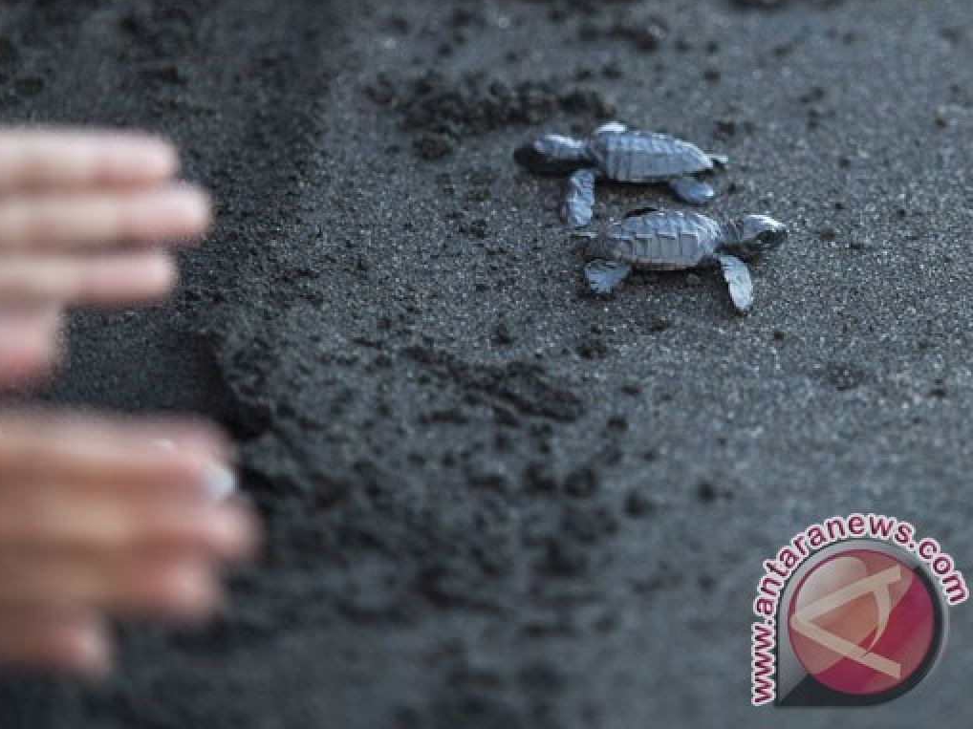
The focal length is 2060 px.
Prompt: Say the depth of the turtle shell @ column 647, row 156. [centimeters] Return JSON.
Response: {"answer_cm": 67.7}

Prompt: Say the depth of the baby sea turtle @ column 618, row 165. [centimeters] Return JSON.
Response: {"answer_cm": 67.8}

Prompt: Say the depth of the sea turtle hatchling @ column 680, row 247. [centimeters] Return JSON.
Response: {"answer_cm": 63.6}

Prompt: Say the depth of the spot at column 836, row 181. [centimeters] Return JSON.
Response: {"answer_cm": 68.6}

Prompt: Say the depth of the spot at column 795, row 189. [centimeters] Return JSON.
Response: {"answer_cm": 68.3}

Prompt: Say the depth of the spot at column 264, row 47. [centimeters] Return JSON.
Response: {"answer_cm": 75.9}

